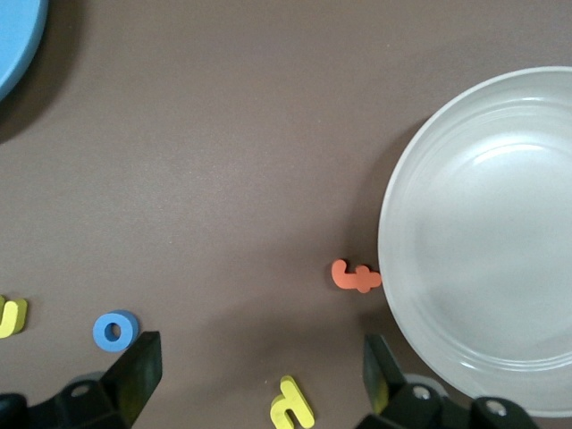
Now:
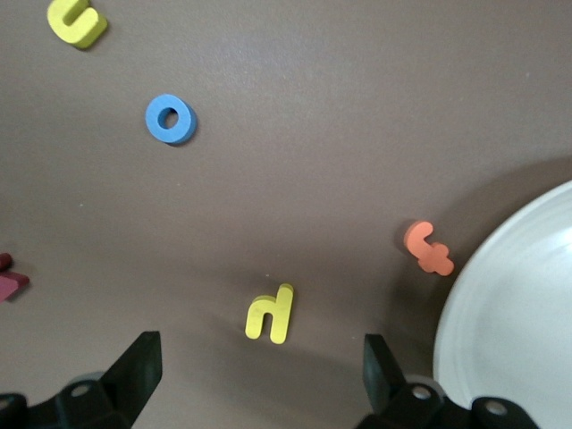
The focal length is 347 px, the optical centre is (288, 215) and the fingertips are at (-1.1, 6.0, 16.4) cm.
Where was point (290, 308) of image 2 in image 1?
[299, 394]
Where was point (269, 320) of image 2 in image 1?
[292, 414]
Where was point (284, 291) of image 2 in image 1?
[285, 385]
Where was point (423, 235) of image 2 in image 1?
[342, 271]
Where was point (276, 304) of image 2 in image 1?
[287, 398]
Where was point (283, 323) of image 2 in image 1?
[303, 408]
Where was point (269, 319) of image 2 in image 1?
[291, 413]
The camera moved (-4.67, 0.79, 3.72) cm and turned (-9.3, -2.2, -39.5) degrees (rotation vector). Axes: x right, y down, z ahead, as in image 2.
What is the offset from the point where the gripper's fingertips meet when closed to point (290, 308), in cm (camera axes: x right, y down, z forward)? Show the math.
In image 1: (299, 394)
Lens distortion: small
Without the rotation = (299, 394) rotated by (9.3, 2.2, 39.5) degrees = (219, 304)
Disparity in x = 219 - 290 = -71 px
Pixels from centre = 219 - 288 = -69 px
Depth = (focal length * move right - pixels from centre * move ahead) / disparity = (347 * (-4.67) - (-69) * 3.72) / (-71) = (-1620.49 - (-256.68)) / (-71) = -1363.81 / (-71) = 19.2 cm
Right of the camera = (x - centre x) * depth / focal length = (290 - 288) * 19.2 / 347 = 0.1 cm
Down from the camera = (y - centre y) * depth / focal length = (308 - 215) * 19.2 / 347 = 5.1 cm
Offset = (right, down, depth) - fingertips = (0.1, 5.1, 19.2) - (-1.1, 6.0, 16.4) = (1.2, -0.9, 2.8) cm
Between the fingers? no
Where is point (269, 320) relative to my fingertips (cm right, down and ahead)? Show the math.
In image 1: (292, 414)
Lens distortion: small
Without the rotation = (292, 414) rotated by (9.3, 2.2, 39.5) degrees = (203, 314)
Disparity in x = 203 - 269 = -66 px
Pixels from centre = 203 - 288 = -85 px
Depth = (focal length * move right - pixels from centre * move ahead) / disparity = (347 * (-4.67) - (-85) * 3.72) / (-66) = (-1620.49 - (-316.2)) / (-66) = -1304.29 / (-66) = 19.8 cm
Right of the camera = (x - centre x) * depth / focal length = (269 - 288) * 19.8 / 347 = -1.1 cm
Down from the camera = (y - centre y) * depth / focal length = (320 - 215) * 19.8 / 347 = 6.0 cm
Offset = (right, down, depth) - fingertips = (-1.1, 6.0, 19.8) - (-1.1, 6.0, 16.4) = (0.0, 0.0, 3.4) cm
Between the fingers? no
